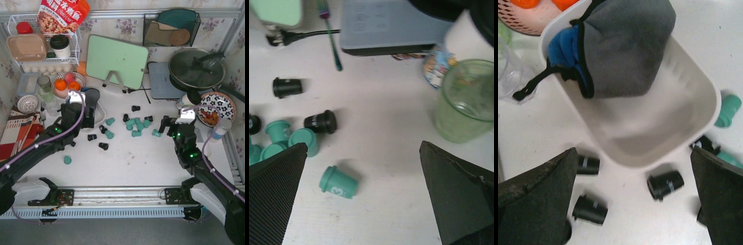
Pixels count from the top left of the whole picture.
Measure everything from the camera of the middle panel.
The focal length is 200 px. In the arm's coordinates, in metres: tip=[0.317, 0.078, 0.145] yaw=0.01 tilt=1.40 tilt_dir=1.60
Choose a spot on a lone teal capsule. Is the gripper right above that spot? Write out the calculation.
Lone teal capsule: at (337, 183)
Where the gripper would land: (370, 187)
Offset right in the picture ≈ -0.038 m
Offset up in the picture ≈ -0.001 m
Picture right, in the arm's axes = (cos(yaw), sin(yaw)) = (cos(0.01), sin(0.01)) = (1.000, 0.010)
Picture up, in the arm's axes = (-sin(yaw), cos(yaw)) = (-0.010, 1.000)
Move = offset right · picture right + offset up · picture up = -0.038 · (1.000, 0.010) + (-0.001) · (-0.010, 1.000) = (-0.038, -0.001) m
New position = tip + move = (0.317, 0.078) + (-0.038, -0.001) = (0.279, 0.077) m
Distance to move = √((-0.038)² + (-0.001)²) = 0.038 m
Lined up (within 0.02 m)? 0.038 ≥ 0.02, so no
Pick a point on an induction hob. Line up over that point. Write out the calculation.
Induction hob: at (393, 25)
Where the gripper would land: (370, 187)
Offset right in the picture ≈ 0.046 m
Offset up in the picture ≈ 0.249 m
Picture right, in the arm's axes = (cos(yaw), sin(yaw)) = (cos(0.01), sin(0.01)) = (1.000, 0.010)
Picture up, in the arm's axes = (-sin(yaw), cos(yaw)) = (-0.010, 1.000)
Move = offset right · picture right + offset up · picture up = 0.046 · (1.000, 0.010) + 0.249 · (-0.010, 1.000) = (0.044, 0.249) m
New position = tip + move = (0.317, 0.078) + (0.044, 0.249) = (0.361, 0.327) m
Distance to move = √(0.044² + 0.249²) = 0.253 m
Lined up already (within 0.02 m)? 0.253 ≥ 0.02, so no
